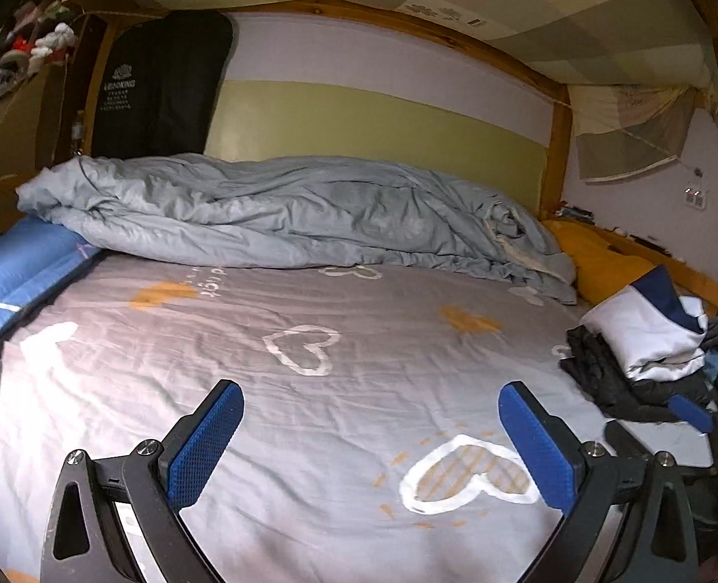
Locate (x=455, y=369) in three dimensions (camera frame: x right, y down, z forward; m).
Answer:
(0.141, 0.115, 0.418)

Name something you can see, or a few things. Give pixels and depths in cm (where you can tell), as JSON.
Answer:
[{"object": "orange cushion", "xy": [602, 267], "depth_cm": 73.2}, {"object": "blue pillow", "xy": [20, 272]}]

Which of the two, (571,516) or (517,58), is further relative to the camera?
(517,58)

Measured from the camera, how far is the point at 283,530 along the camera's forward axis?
0.569 ft

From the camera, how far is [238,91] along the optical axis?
83.3 centimetres

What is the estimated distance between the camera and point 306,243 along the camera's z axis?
2.330 feet

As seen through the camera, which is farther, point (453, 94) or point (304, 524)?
point (453, 94)

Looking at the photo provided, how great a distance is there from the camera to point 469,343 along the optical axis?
0.496 metres

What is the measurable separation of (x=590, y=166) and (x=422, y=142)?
0.741m

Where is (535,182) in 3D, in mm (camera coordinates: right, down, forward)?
(838, -523, 1203)

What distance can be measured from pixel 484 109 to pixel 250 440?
134.7 cm

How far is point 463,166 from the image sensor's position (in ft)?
3.630

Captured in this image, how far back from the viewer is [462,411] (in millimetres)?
337

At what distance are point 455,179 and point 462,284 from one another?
0.457 meters

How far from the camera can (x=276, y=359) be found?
0.387m

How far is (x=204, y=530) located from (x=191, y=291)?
0.443 meters

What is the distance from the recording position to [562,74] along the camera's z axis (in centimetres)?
79.2

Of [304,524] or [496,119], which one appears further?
[496,119]
